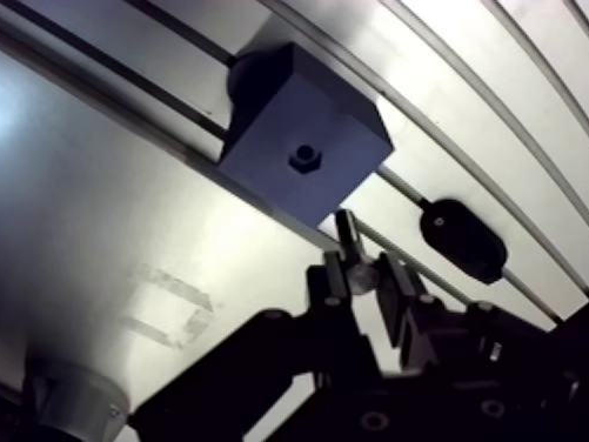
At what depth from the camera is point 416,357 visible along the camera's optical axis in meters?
0.124

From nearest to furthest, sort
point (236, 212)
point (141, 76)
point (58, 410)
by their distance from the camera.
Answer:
point (141, 76), point (236, 212), point (58, 410)

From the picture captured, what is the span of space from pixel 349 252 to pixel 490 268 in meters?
0.235

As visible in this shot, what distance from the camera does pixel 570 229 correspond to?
377mm

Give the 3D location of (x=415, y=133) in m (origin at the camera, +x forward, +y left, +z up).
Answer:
(0.323, -0.090, 0.065)

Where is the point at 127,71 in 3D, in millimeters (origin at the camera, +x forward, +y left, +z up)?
(298, 120, 109)

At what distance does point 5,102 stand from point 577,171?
1.562 feet

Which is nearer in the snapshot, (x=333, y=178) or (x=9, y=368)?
(x=333, y=178)

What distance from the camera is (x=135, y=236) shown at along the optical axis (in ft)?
1.208

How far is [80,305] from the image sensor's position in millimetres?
419

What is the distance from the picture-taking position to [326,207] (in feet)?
0.913

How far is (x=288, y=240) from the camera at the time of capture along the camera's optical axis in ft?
1.214

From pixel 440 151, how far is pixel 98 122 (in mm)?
257

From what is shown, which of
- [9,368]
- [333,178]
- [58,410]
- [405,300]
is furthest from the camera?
[9,368]

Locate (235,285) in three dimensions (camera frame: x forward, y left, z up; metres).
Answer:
(0.401, 0.053, -0.058)

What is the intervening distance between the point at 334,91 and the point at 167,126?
135 mm

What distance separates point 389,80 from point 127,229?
0.241m

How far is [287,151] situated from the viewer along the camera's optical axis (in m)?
0.255

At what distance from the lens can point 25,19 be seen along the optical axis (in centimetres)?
26.3

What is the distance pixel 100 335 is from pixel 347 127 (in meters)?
0.358

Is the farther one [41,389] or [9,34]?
[41,389]

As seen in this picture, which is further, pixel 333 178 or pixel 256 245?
pixel 256 245

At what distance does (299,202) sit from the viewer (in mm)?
277
